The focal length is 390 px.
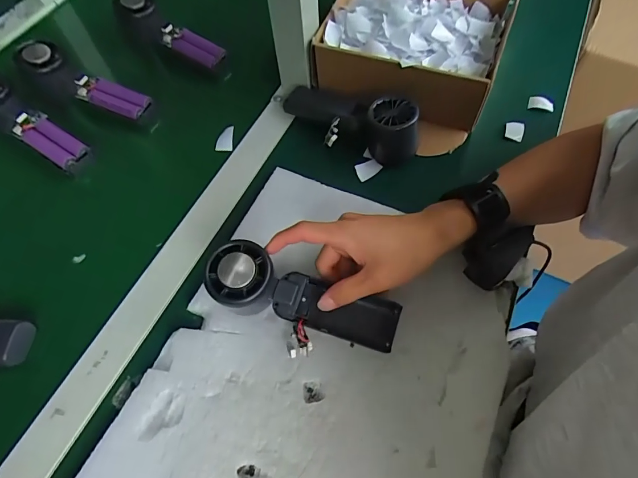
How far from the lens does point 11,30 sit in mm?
578

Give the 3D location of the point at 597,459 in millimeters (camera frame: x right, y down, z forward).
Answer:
(161, 127, 216)

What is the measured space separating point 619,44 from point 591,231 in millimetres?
490

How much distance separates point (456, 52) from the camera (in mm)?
449

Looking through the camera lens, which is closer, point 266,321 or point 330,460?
point 330,460

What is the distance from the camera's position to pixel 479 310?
346mm

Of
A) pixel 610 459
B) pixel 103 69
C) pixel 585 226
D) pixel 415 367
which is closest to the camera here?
pixel 610 459

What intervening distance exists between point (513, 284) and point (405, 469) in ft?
0.625

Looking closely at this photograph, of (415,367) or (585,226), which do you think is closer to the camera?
(415,367)

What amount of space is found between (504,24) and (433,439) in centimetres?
50.4

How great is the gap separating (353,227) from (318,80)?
0.810 feet

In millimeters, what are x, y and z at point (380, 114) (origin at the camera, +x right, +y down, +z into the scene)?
(65, -130, 402)

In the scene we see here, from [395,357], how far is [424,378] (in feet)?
0.095

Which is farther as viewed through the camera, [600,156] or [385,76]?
[385,76]

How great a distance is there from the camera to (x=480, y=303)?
350 millimetres

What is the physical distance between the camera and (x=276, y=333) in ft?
1.141

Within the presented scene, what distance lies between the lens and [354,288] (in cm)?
31.6

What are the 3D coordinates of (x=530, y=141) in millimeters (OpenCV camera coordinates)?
(251, -115, 447)

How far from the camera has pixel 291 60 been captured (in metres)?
0.459

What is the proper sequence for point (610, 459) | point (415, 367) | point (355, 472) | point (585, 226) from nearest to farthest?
point (610, 459) → point (355, 472) → point (415, 367) → point (585, 226)

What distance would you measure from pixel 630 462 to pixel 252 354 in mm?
264

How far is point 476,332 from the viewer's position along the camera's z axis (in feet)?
1.104

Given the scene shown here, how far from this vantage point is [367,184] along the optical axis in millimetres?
435
